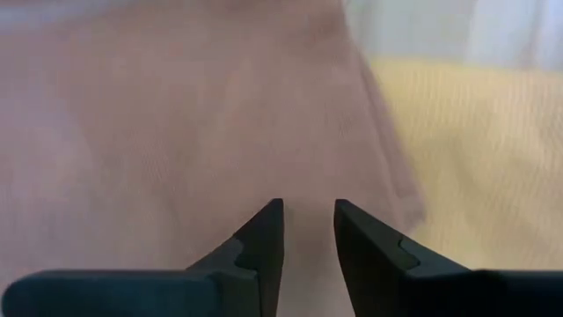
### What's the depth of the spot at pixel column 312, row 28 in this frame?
About 136 mm.

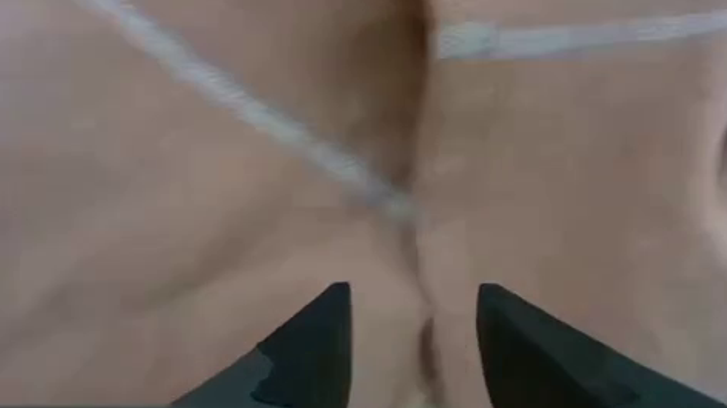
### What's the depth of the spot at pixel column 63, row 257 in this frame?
About 116 mm.

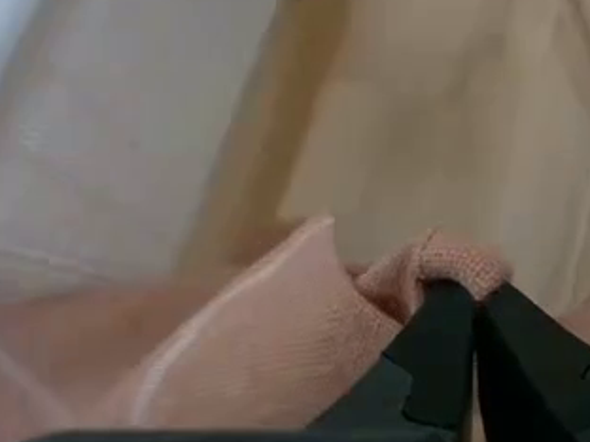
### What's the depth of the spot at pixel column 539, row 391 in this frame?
About 63 mm.

